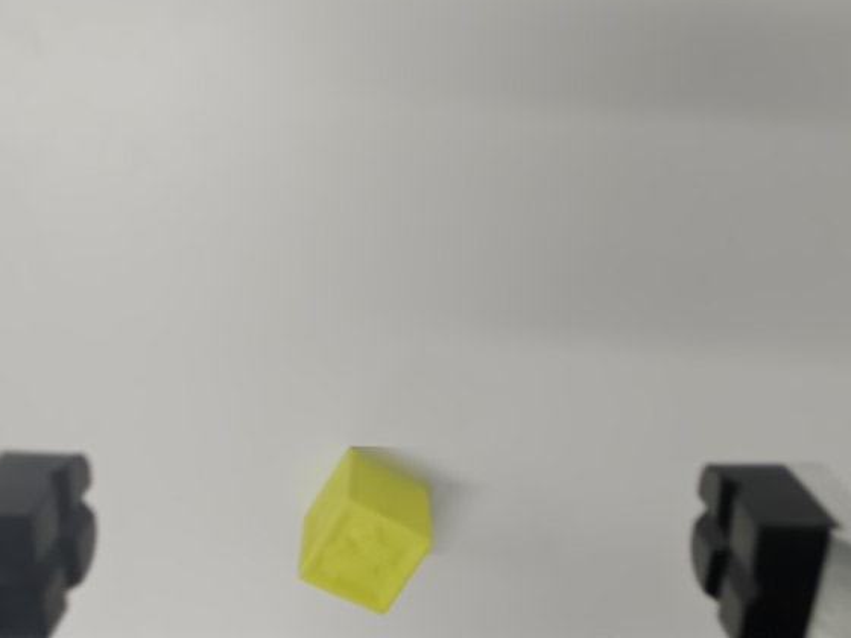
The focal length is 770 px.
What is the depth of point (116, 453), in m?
0.452
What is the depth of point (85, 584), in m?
0.480
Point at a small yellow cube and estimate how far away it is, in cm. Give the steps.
Position in the image: (366, 532)
Edge pixels: (333, 594), (406, 463)
Apparent span = sqrt((406 - 333)^2 + (594 - 463)^2) = 150 px
True span ≈ 8.4 cm
Distance from the camera = focal length * true span / apparent span = 770 * 8.4 / 150 = 43.1 cm
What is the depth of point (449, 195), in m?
0.409
